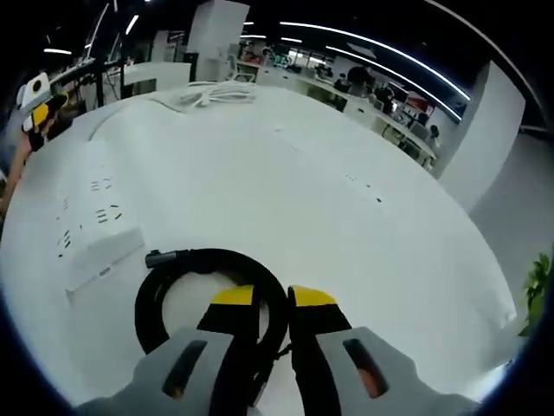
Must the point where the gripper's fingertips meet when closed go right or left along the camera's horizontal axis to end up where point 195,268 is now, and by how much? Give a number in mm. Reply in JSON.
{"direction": "left", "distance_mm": 69}

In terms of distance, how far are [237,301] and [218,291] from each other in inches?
1.52

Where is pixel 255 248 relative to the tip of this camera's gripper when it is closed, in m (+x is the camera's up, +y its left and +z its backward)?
(0.021, 0.028, -0.026)

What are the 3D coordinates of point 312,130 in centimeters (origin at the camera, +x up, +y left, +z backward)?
(18.8, -9.1, -41.2)

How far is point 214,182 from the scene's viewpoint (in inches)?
7.72

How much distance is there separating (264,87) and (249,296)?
86.9cm

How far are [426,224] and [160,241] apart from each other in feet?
1.37

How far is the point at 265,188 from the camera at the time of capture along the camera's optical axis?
0.692 feet

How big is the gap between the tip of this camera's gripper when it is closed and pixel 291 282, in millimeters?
13

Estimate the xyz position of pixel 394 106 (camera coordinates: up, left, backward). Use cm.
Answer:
(213.9, -250.6, -281.8)

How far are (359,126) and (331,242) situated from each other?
2.247ft

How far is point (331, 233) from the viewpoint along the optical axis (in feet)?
0.62

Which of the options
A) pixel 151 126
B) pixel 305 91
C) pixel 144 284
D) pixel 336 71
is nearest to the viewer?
pixel 144 284

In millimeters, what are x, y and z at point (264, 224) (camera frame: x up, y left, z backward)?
(-16, 10, -174)

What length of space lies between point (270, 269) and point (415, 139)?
98.00 inches

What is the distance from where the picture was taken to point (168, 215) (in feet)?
0.49

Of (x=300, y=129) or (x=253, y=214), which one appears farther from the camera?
(x=300, y=129)

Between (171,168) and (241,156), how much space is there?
0.318 feet

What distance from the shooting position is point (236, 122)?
0.33 meters

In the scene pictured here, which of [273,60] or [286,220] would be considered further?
[273,60]

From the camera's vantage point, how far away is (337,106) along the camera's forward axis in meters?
2.55

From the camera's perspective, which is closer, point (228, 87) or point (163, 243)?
point (163, 243)

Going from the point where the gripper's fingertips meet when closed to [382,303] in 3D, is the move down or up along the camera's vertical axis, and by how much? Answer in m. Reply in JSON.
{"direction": "down", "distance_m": 0.039}

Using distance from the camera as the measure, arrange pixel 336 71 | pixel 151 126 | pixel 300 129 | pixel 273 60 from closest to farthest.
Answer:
pixel 151 126
pixel 300 129
pixel 273 60
pixel 336 71

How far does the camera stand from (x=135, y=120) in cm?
26.8

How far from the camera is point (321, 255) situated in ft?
0.54

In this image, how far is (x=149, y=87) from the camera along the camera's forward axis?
4.114 feet
